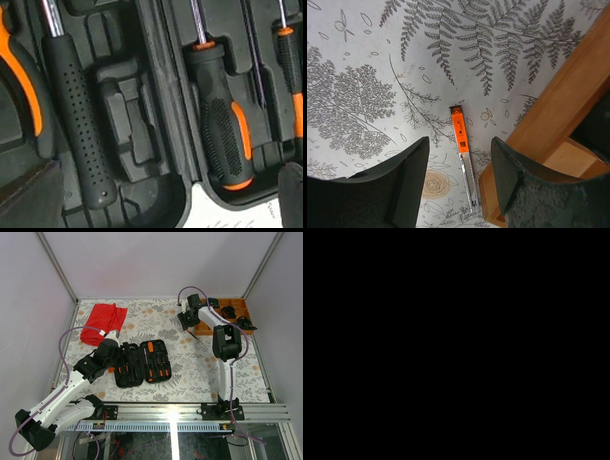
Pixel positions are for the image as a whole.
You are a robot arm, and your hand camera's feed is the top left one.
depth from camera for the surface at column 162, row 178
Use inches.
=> 12.0in
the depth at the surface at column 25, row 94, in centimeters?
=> 25.9cm
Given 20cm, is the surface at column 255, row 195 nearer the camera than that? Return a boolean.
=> false
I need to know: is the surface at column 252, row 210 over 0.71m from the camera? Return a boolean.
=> false
